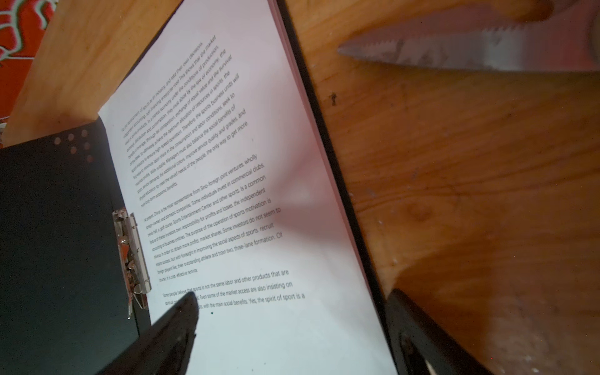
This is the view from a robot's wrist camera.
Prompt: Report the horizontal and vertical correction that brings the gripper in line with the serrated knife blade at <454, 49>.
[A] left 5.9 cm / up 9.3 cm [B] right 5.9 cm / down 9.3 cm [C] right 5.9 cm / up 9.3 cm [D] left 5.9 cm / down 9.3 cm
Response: [C]

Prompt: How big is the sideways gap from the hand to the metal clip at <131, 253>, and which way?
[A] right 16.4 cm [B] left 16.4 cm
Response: [B]

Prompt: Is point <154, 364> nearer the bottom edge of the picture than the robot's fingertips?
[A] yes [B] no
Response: [A]

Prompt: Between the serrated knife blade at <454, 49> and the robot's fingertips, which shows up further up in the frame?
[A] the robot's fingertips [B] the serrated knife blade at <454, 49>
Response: [B]

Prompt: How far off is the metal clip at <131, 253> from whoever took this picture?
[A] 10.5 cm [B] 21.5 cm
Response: [B]

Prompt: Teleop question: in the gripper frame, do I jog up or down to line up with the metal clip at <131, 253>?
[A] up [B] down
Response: [B]

